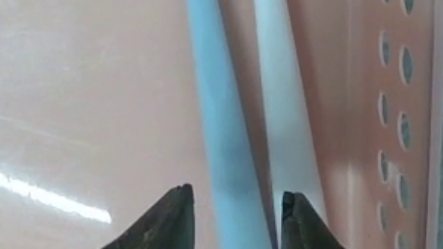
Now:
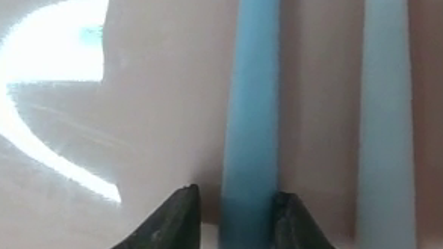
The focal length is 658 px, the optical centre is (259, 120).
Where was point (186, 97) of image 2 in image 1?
[122, 98]
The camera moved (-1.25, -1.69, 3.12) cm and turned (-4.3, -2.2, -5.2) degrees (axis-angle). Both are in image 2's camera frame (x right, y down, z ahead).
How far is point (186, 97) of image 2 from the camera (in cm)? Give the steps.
In image 1: (122, 98)
Lens distortion: small
Without the rotation = (122, 98) rotated by (4.3, 2.2, 5.2) degrees = (152, 38)
Shift in y = 38 - 97 = -59 px
Pixels from centre = 38 - 120 = -82 px
Depth = (focal length * move down - pixels from centre * move ahead) / shift = (658 * (-1.69) - (-82) * 3.12) / (-59) = (-1112.02 - (-255.84)) / (-59) = -856.18 / (-59) = 14.5 cm
